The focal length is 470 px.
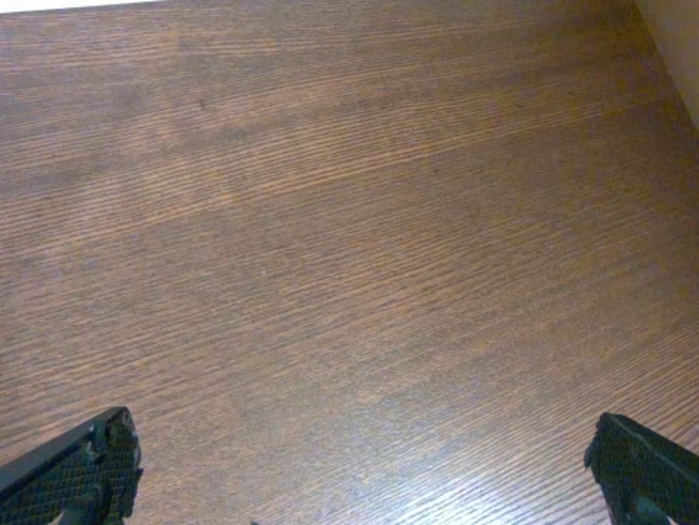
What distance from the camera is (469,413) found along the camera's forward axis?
0.984 feet

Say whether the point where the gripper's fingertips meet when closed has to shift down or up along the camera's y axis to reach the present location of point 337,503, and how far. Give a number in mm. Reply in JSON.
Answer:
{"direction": "down", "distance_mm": 101}

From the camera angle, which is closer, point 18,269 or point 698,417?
point 18,269

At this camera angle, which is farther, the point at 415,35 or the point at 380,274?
the point at 415,35

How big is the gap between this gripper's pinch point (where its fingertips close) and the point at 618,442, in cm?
4.8

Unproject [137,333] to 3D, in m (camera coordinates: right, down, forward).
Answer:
(-0.116, 0.039, 0.262)

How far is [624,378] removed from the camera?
1.114ft

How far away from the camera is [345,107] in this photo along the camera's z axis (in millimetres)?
337

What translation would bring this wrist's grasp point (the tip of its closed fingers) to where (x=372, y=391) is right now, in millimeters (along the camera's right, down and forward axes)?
(11, 44, 192)

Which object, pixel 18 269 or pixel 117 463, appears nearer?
pixel 117 463

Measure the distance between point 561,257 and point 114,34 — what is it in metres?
0.346

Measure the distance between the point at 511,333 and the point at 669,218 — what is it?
0.199 m

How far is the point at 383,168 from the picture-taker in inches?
13.06

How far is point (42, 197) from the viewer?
0.878 feet

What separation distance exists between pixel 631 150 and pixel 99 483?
45.6 centimetres

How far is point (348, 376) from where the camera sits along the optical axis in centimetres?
28.6

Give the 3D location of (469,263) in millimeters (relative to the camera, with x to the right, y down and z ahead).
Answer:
(85, 1, 330)

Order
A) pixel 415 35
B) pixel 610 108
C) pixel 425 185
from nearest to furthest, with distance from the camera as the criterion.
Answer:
pixel 425 185, pixel 415 35, pixel 610 108

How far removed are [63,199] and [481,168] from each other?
0.277 metres

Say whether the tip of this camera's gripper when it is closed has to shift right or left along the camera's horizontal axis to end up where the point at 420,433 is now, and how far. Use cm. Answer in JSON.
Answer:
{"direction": "right", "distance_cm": 4.1}

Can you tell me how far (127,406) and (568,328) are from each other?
291 mm

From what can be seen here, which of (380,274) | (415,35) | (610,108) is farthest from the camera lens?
(610,108)

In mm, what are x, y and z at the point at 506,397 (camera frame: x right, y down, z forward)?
(104, 89, 310)

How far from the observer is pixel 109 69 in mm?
297

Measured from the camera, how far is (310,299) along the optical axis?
29.2 cm

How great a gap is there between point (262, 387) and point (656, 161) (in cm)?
38.7

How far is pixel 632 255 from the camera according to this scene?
0.373 meters
